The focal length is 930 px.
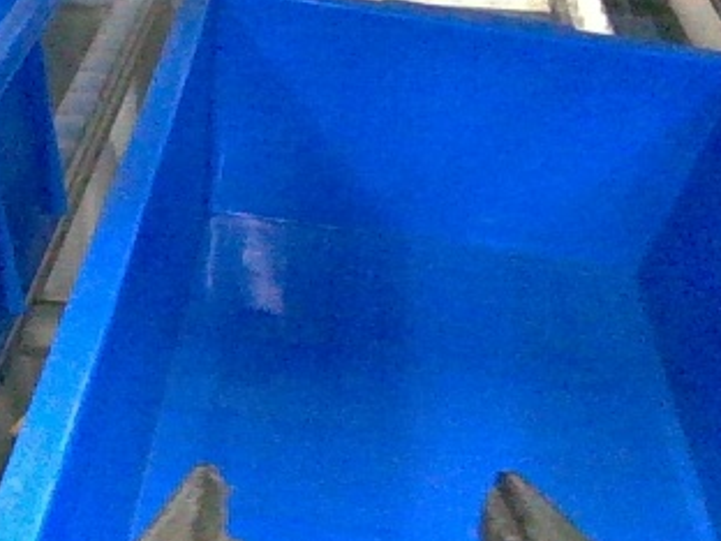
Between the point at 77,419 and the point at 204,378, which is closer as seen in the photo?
the point at 77,419

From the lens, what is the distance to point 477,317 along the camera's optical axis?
0.627 metres

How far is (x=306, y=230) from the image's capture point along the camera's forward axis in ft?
2.204

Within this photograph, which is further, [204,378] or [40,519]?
[204,378]

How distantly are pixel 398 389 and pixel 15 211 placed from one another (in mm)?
256

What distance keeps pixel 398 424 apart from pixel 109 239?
234 mm

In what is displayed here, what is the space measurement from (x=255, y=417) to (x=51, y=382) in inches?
9.10

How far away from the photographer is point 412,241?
2.221 feet

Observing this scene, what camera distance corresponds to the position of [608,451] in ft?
1.818

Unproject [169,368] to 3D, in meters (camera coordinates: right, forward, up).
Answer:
(-0.115, 0.544, -0.059)

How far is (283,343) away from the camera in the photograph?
58.1 centimetres

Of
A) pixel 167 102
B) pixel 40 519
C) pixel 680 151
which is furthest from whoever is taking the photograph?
pixel 680 151

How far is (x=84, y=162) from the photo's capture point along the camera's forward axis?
65.0 centimetres

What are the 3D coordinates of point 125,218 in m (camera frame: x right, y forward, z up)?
(-0.101, 0.389, 0.022)

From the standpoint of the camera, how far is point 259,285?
2.034ft

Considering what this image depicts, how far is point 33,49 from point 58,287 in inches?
6.05

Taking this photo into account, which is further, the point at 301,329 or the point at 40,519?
the point at 301,329

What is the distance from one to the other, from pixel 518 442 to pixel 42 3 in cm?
39.4

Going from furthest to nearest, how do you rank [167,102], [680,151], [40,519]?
[680,151] > [167,102] > [40,519]

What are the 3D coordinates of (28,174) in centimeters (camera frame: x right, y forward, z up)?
(-20.9, 56.4, 6.1)

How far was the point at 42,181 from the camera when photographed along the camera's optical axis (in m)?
0.593

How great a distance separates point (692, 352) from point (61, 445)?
0.422 metres

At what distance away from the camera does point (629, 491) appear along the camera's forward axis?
0.534 metres
